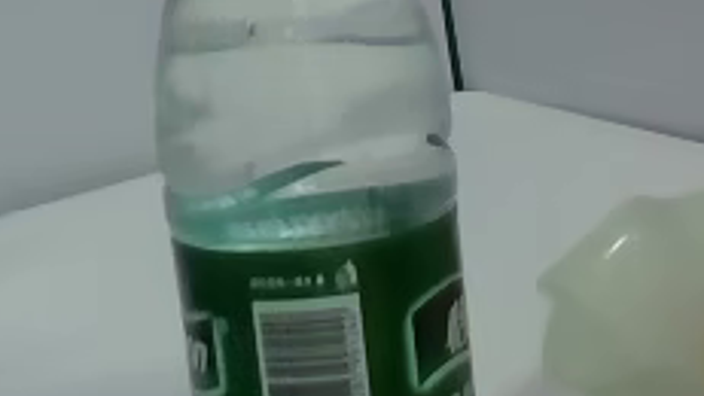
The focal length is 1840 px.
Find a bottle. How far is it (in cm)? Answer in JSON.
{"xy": [300, 86], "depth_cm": 36.8}
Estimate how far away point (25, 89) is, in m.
0.899
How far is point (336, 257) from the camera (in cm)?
37.1
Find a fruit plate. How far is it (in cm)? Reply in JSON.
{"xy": [638, 290], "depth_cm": 52.0}
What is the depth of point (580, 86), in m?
0.874
